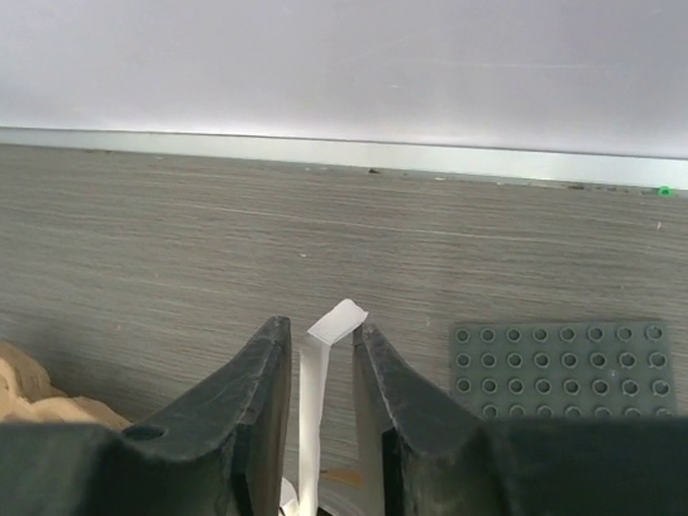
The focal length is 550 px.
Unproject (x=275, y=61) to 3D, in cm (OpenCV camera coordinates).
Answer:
(-4.5, -12.9, 35.9)

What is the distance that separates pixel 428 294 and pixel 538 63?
6.42 inches

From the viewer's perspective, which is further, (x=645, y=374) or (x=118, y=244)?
(x=118, y=244)

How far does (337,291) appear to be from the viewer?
0.408 m

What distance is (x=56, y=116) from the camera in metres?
0.527

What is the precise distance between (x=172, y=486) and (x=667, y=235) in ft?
1.241

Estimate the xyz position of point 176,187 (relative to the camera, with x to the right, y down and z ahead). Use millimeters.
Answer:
(-149, -62, 482)

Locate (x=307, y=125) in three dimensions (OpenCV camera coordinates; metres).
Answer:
(-0.029, -0.106, 0.440)

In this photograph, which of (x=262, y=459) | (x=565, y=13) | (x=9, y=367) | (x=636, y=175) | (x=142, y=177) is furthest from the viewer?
(x=142, y=177)

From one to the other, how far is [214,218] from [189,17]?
17.3 centimetres

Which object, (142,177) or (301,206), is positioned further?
(142,177)

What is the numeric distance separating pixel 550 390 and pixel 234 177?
0.296 m

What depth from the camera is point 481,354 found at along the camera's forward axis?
1.171 ft

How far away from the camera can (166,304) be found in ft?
1.480

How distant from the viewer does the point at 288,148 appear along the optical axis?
45.8cm

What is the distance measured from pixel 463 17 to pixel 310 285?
0.215 m

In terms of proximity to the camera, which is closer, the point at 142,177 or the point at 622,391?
the point at 622,391

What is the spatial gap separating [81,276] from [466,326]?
34.2 cm

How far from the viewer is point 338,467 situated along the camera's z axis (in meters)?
0.367

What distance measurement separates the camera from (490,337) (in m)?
0.358

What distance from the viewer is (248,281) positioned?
433 mm

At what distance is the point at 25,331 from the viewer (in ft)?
1.602

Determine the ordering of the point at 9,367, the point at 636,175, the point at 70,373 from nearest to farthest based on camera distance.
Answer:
1. the point at 636,175
2. the point at 9,367
3. the point at 70,373
